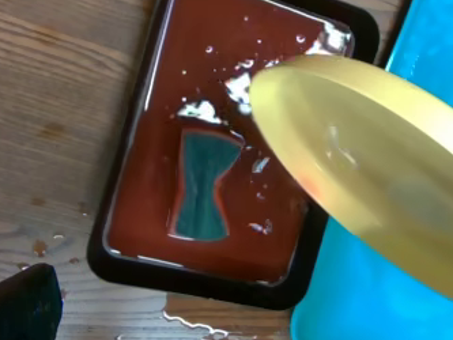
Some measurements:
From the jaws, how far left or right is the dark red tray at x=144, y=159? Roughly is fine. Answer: Left: 11 cm
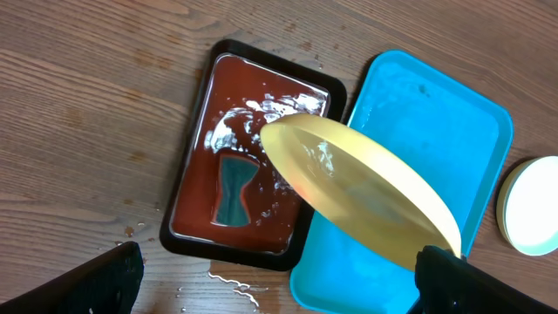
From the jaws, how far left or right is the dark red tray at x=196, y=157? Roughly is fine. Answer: Left: 11 cm
